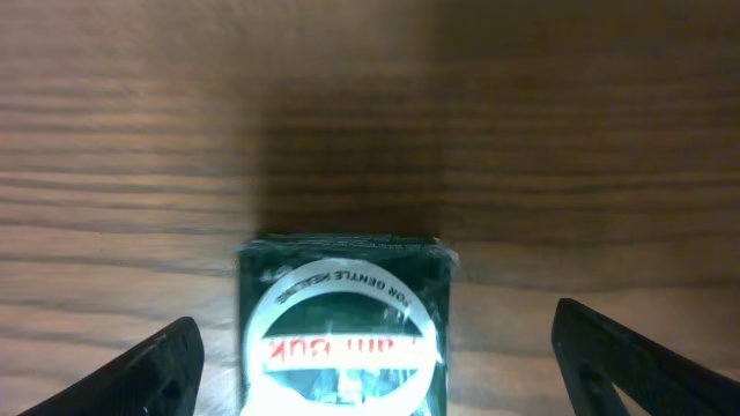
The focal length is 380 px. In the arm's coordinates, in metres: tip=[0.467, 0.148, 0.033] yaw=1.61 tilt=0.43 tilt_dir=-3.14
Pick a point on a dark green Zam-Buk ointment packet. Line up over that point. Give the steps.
Dark green Zam-Buk ointment packet: pixel (345, 294)
Going straight down, the gripper lands at: (365, 343)
Offset right in the image ≈ -0.006 m
Offset up in the image ≈ 0.012 m
Image right, in the arm's axes = (cos(yaw), sin(yaw)) = (cos(1.61), sin(1.61)) = (-0.039, 0.999)
Image up, in the arm's axes = (-sin(yaw), cos(yaw)) = (-0.999, -0.039)
Move = offset right · image right + offset up · image up = -0.006 · (-0.039, 0.999) + 0.012 · (-0.999, -0.039) = (-0.012, -0.006) m
Target = tip + move = (0.467, 0.148) + (-0.012, -0.006) = (0.455, 0.142) m
Length of the move = √((-0.012)² + (-0.006)²) = 0.013 m
Already lined up (within 0.02 m)? 0.013 < 0.02, so yes
